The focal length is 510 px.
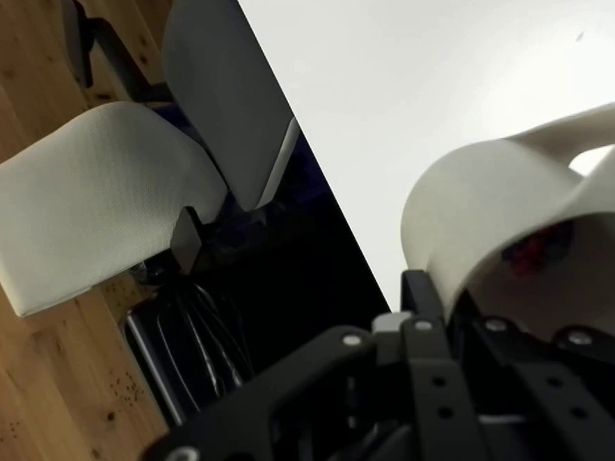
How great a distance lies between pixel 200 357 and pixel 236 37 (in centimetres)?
93.9

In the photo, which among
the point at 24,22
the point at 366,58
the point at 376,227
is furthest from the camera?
the point at 24,22

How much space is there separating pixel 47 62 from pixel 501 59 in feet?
7.001

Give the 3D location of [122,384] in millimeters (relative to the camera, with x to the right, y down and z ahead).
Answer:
(-600, 504, 1706)

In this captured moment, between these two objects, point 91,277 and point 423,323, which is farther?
point 91,277

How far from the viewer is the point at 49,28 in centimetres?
212.3

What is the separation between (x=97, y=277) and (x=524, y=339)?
1.378 metres

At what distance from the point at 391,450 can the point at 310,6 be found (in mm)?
469

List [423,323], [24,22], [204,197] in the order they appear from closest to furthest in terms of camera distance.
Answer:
1. [423,323]
2. [204,197]
3. [24,22]

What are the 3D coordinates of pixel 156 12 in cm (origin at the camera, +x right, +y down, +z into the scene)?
(-75.1, -109.0, 263.0)

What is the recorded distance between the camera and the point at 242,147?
1.365 m

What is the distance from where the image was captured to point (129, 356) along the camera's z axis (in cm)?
174.5

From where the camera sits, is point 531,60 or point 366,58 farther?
point 366,58

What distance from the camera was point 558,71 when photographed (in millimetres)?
304

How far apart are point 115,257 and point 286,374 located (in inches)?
53.21

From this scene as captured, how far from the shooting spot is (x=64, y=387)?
5.368 ft

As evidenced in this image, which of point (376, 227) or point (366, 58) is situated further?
point (376, 227)

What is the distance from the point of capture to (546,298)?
190 mm

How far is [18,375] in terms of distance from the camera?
1.603 m

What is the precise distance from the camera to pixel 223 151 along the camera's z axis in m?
1.471

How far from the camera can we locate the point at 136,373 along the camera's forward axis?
1735 mm

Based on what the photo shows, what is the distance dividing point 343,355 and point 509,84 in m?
0.287

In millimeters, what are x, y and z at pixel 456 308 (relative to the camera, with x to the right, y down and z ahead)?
(42, 22, 140)
